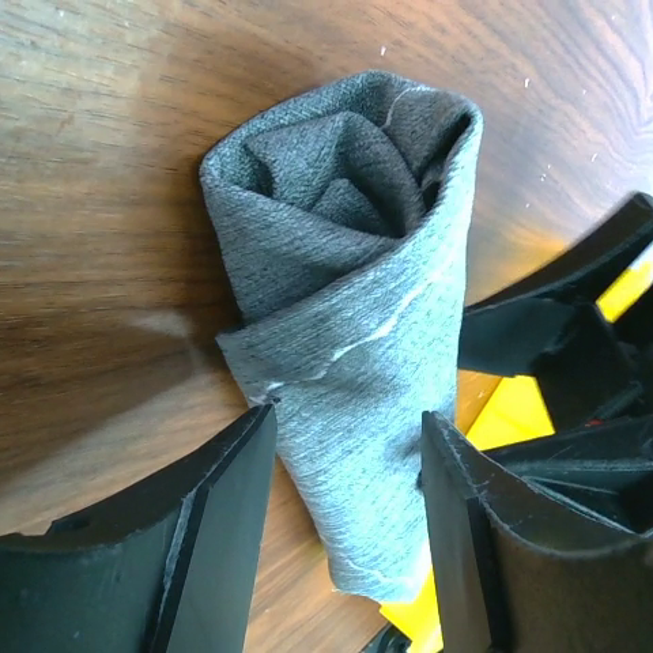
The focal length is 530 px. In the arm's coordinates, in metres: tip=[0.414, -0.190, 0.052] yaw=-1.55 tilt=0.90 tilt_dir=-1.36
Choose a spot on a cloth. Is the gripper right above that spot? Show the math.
Cloth: pixel (338, 196)
Where the gripper would land: (321, 402)
Error right in the picture: about 0.018 m
Error up in the picture: about 0.055 m
Picture right, in the arm's axes = (cos(yaw), sin(yaw)) = (cos(-1.55), sin(-1.55)) = (0.021, -1.000)
Picture up, in the arm's axes = (-sin(yaw), cos(yaw)) = (1.000, 0.021)
Move = error right * picture right + error up * picture up = 0.018 * (0.021, -1.000) + 0.055 * (1.000, 0.021) = (0.055, -0.017) m
Target = tip + move = (0.414, -0.190) + (0.055, -0.017) = (0.469, -0.207) m
Length of the move = sqrt(0.055^2 + (-0.017)^2) = 0.058 m
Lined up (within 0.02 m)? 0.058 >= 0.02, so no
